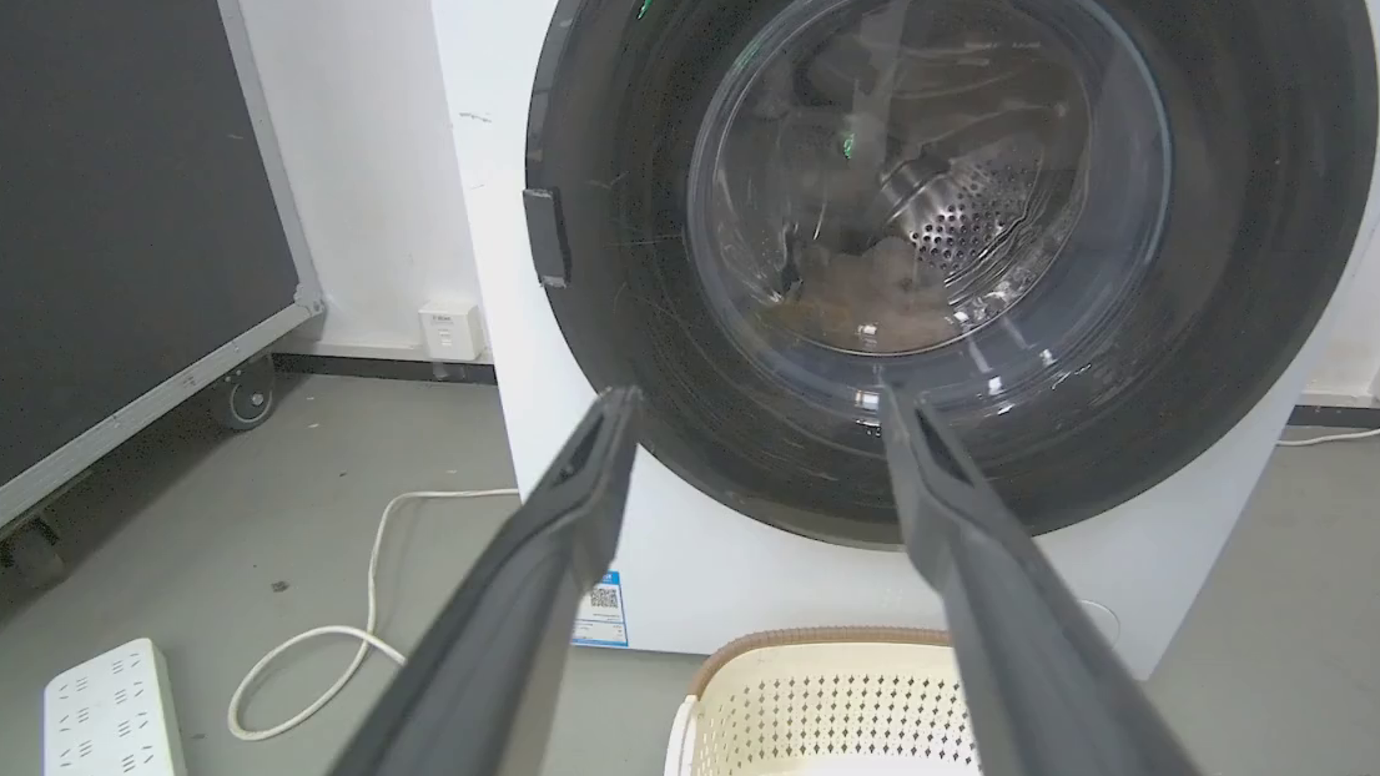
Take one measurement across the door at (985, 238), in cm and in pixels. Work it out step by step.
Actual span ≈ 49.0 cm
Endpoints: (530, 238), (1354, 238)
Span in pixels = 1354 - 530 = 824 px
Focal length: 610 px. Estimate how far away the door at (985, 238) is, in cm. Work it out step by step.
Distance = focal length × actual span / span in pixels = 610 × 49.0 / 824 = 36.3 cm
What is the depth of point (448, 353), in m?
1.110
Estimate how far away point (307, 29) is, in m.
0.875
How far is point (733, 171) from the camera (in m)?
0.420
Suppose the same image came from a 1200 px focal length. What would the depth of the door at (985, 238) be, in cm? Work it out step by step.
Distance = focal length × actual span / span in pixels = 1200 × 49.0 / 824 = 71.4 cm
